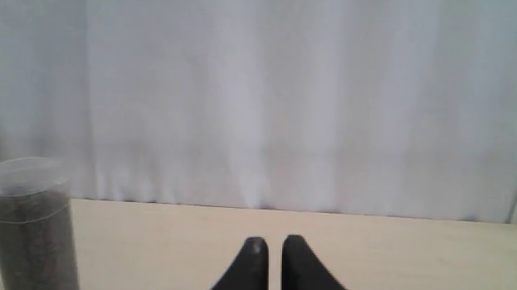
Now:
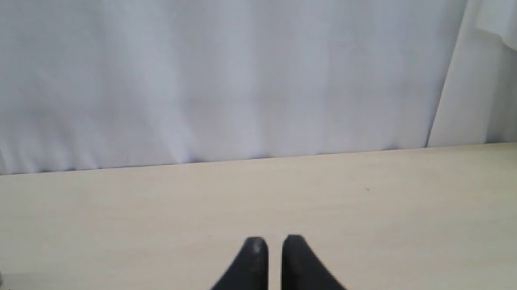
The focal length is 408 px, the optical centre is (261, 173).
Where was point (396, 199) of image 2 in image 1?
[473, 275]
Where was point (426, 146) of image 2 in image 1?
[508, 222]
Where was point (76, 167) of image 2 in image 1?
[157, 200]
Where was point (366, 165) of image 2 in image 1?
[441, 234]
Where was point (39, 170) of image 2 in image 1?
[124, 199]
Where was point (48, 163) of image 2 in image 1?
[133, 193]
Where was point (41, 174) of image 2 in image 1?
[126, 203]
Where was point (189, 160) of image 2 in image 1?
[260, 206]
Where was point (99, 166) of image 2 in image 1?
[177, 202]
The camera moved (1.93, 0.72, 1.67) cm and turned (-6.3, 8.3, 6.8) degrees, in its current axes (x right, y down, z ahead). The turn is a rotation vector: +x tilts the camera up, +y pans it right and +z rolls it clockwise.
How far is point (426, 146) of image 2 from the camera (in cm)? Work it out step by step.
Same point in image 1: (508, 222)
Lens distortion: small
Without the rotation = (508, 222) rotated by (6.3, -8.3, -6.8) degrees = (434, 151)
Disparity in x = 434 - 426 = 8 px, too small to triangulate
Depth ~ 72.3 cm
